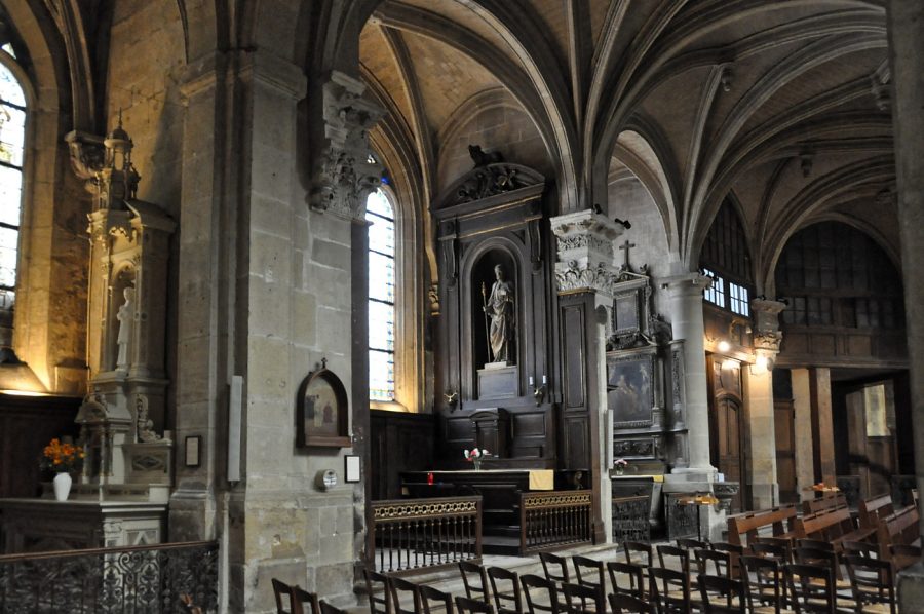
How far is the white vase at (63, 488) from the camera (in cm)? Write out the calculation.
Opposite edges: (62, 472), (62, 501)
Actual span ≈ 30.6 cm
Span in the image = 501 - 472 = 29 px
Focal length ≈ 920 px
Depth = focal length × actual span / span in the image = 920 × 30.6 / 29 = 970.8 cm
